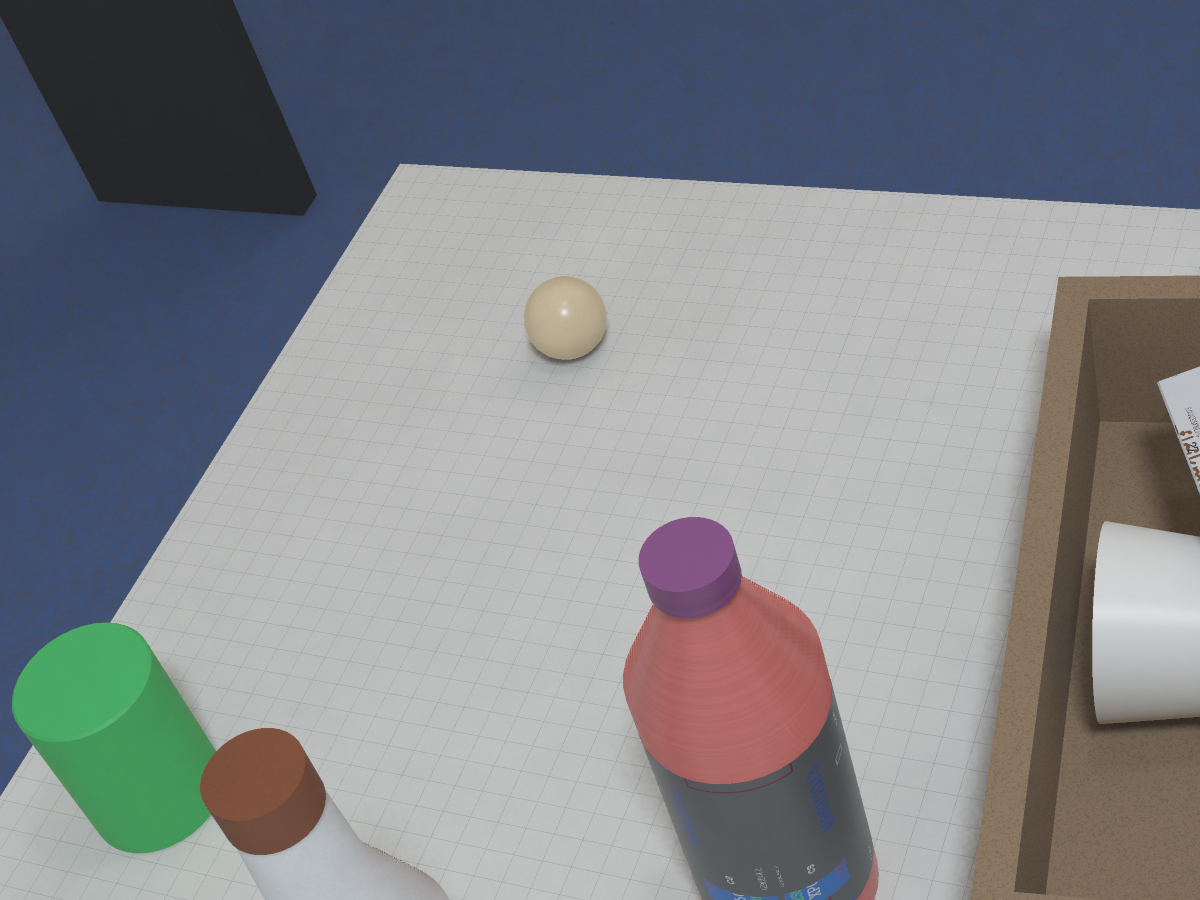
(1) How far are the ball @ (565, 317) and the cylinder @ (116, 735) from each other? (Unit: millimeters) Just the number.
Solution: 295
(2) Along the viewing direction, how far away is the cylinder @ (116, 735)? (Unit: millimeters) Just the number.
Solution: 785
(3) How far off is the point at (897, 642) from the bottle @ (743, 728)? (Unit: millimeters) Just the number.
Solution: 195
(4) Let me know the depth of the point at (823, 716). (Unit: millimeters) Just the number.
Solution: 661
